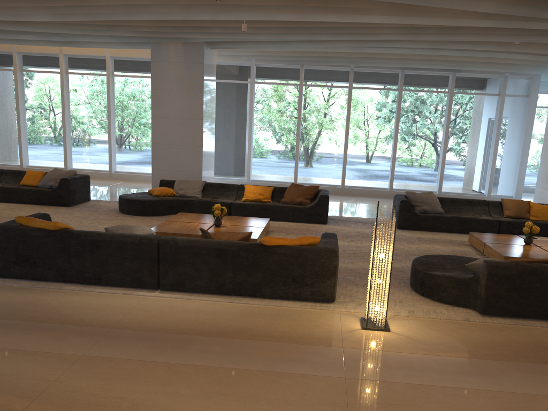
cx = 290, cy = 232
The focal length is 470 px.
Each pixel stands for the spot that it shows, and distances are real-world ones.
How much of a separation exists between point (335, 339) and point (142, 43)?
995cm

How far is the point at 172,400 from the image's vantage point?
310 cm

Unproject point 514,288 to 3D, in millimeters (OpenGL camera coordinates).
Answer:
(2231, -556, -4724)

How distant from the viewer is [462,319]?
473 centimetres

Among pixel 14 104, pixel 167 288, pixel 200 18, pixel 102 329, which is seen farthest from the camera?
pixel 14 104

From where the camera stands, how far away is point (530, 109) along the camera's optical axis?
42.3 feet

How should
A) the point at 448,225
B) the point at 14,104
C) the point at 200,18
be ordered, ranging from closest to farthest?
the point at 200,18
the point at 448,225
the point at 14,104

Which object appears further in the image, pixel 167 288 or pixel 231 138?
pixel 231 138

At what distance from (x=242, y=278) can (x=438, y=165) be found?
10157 millimetres

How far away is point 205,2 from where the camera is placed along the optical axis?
7.65 meters

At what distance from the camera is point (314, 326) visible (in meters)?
4.39

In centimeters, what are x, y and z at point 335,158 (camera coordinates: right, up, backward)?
(130, 215, -1376)

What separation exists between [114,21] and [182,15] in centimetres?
248

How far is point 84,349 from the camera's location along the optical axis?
371 cm

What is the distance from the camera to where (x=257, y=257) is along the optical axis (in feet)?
16.0

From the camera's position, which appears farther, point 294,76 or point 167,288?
point 294,76

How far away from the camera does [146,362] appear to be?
3575 mm

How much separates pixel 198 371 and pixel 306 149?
35.8ft

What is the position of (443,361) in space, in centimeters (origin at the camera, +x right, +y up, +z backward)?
(125, -104, -385)

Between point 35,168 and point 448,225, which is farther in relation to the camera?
point 35,168

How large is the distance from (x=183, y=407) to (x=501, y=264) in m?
3.35

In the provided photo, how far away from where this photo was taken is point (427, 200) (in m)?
9.35

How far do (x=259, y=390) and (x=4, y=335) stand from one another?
87.6 inches
